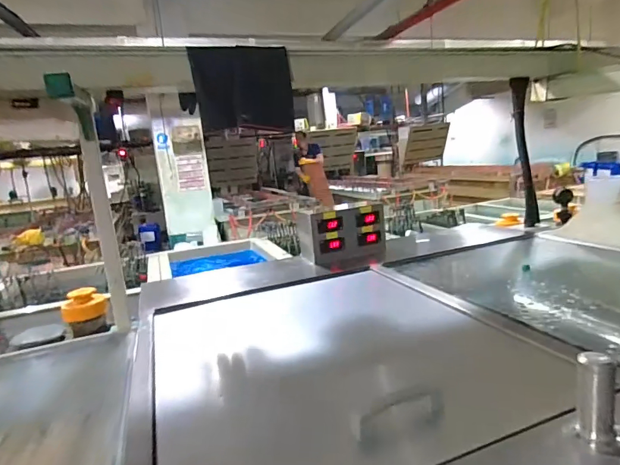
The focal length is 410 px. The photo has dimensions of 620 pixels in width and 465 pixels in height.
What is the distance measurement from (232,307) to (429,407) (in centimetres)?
78.0

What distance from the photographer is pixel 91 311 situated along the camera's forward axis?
140.8 cm

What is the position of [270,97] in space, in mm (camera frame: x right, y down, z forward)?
(-118, -402, 1228)

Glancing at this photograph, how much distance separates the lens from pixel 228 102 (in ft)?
3.925

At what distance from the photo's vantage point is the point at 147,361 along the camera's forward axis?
2.761 ft

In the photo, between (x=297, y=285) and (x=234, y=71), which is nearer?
(x=234, y=71)

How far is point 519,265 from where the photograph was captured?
123.8 centimetres

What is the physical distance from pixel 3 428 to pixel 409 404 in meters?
0.981

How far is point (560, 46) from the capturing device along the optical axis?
1773 mm

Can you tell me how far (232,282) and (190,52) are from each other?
0.772m

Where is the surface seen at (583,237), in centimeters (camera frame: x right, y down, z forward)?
(103.0, 1.9, 154.9)

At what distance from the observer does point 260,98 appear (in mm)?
1218

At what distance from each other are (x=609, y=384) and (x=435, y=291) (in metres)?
0.592

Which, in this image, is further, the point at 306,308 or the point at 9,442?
the point at 306,308

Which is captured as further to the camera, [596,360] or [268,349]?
[268,349]

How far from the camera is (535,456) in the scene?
49.3 centimetres

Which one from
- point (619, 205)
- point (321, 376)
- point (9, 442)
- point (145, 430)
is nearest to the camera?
point (145, 430)

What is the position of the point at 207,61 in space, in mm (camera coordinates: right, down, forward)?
(-281, -469, 1126)

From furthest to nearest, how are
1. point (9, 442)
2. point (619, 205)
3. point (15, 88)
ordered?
point (619, 205) > point (15, 88) > point (9, 442)

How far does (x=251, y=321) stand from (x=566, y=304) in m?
0.859

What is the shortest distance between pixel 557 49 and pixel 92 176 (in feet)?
6.269

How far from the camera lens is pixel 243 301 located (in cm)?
127.7

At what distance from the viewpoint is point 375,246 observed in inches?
61.23
